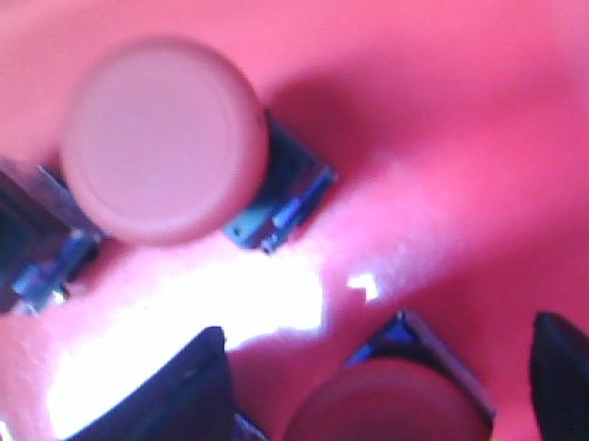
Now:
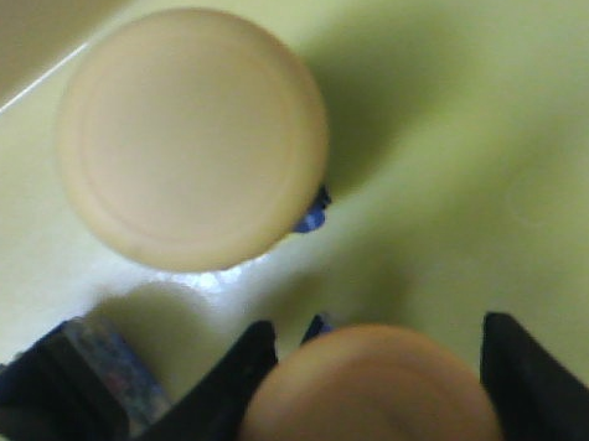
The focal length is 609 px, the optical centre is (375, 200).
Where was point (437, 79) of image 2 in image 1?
out of view
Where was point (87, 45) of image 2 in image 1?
out of view
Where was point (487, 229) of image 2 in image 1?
out of view
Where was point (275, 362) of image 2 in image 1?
on the gripper
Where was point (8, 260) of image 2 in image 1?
out of view
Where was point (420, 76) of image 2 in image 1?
out of view
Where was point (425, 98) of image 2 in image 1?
out of view
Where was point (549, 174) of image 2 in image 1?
out of view
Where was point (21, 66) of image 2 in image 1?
out of view
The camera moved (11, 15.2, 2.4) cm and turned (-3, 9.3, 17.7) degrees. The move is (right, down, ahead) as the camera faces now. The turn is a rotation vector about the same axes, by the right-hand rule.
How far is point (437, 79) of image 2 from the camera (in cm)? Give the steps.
Same point in image 1: out of view, so can't triangulate
Depth ≈ 16.7 cm
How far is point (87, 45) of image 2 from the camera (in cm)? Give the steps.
Same point in image 1: out of view, so can't triangulate
Depth ≈ 15.9 cm
